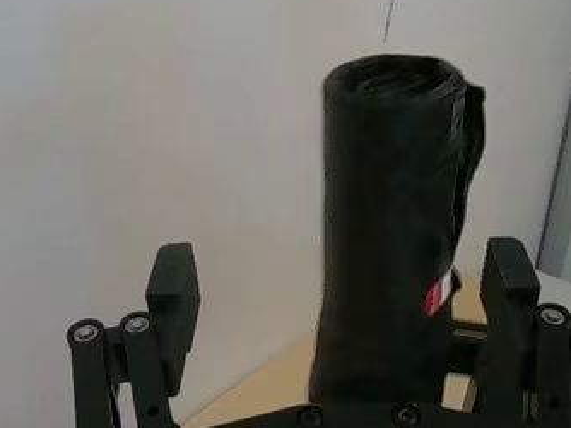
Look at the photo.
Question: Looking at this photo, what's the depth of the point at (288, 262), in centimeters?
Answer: Roughly 48.3 cm.

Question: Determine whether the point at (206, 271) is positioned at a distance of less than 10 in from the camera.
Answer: Nope.

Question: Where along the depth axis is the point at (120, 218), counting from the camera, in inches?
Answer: Roughly 13.9 in.

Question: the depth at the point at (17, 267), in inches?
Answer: Roughly 12.5 in.

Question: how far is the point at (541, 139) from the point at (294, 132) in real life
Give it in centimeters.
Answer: Roughly 47.0 cm.

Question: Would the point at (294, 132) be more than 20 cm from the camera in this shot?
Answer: Yep.

